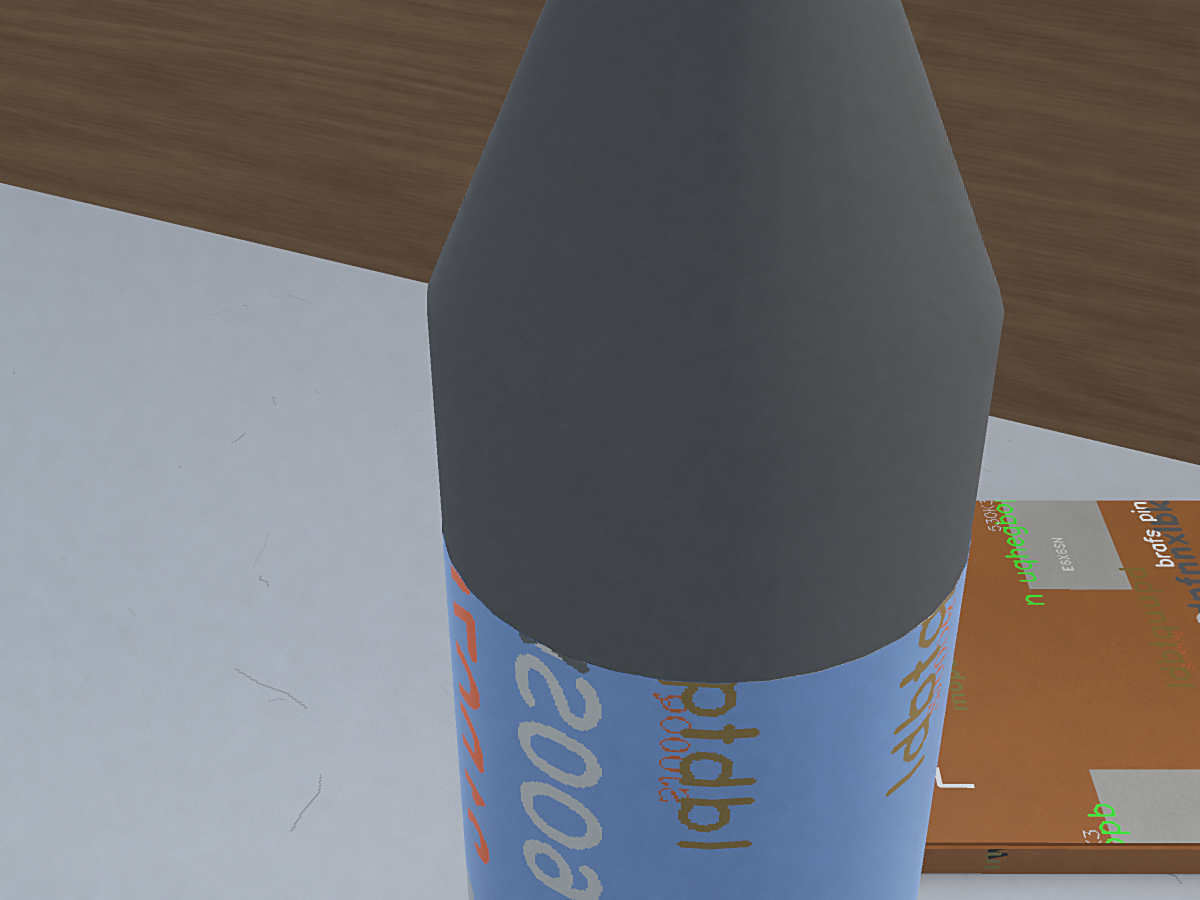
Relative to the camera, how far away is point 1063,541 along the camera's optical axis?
0.467 meters

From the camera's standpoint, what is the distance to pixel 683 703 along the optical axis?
0.212m

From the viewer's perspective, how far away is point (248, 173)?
1.036 m

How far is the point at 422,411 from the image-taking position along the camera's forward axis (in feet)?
1.775

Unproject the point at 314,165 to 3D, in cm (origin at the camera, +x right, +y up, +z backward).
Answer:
(-17.3, 17.2, -100.9)

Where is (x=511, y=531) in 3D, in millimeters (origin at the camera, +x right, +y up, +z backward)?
(-11, -10, -210)

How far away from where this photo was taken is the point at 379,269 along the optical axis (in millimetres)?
1029

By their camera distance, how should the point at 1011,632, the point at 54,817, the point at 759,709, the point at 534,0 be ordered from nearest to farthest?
the point at 759,709
the point at 54,817
the point at 1011,632
the point at 534,0

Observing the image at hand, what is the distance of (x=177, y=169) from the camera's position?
1061 millimetres

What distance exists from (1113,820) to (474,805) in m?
0.188

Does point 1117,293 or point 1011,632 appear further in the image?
point 1117,293

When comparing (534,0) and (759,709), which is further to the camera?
(534,0)

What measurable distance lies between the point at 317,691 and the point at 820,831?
8.90 inches

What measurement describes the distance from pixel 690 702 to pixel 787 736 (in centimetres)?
1.5

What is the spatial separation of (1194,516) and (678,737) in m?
0.306

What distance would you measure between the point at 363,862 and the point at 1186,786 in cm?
19.2

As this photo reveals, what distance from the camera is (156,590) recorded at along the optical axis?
0.465m

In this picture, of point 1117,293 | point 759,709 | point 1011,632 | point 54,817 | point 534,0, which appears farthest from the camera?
point 534,0

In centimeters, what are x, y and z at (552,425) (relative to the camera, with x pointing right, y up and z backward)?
(-0.6, 0.3, -19.6)

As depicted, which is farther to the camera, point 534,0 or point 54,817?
point 534,0

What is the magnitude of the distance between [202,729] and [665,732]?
0.233m

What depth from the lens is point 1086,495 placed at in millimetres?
501

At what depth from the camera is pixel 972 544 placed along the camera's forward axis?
1.528 ft
